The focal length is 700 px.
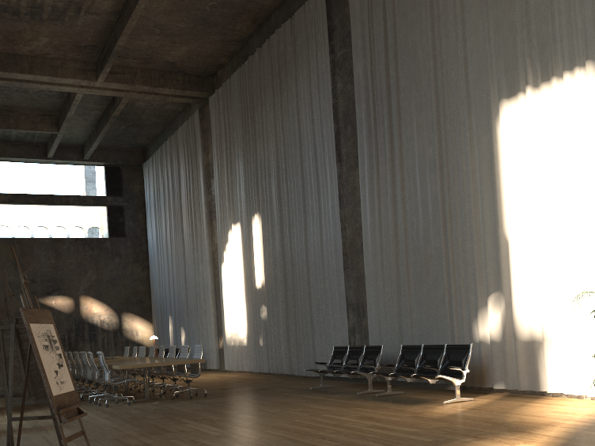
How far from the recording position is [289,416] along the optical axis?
9.43m

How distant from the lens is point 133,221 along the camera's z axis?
100 ft

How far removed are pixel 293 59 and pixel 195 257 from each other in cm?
929

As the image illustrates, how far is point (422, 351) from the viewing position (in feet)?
36.3

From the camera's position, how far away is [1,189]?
55.2 meters

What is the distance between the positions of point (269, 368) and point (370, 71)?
839cm

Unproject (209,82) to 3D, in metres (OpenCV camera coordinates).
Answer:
(-2.77, -4.37, 22.75)

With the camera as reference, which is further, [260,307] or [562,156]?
[260,307]

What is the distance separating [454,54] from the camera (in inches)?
463

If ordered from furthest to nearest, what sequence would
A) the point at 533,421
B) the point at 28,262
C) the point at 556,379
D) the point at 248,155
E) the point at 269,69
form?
1. the point at 28,262
2. the point at 248,155
3. the point at 269,69
4. the point at 556,379
5. the point at 533,421

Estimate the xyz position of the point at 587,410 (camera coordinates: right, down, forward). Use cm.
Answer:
(351, 226, 813)

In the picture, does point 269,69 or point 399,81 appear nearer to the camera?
point 399,81

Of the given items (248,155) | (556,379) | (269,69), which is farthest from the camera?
(248,155)

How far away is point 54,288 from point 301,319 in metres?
15.6

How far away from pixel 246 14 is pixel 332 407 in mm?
11914

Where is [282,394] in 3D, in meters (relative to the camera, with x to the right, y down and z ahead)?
(-0.28, 3.19, 12.67)

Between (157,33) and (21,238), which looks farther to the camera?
(21,238)

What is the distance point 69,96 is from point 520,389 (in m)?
18.3

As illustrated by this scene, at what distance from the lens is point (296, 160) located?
55.9ft

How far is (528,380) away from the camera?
998cm

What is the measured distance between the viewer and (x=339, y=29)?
1558cm

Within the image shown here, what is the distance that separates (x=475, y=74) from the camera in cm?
1127

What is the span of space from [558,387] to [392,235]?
460 cm
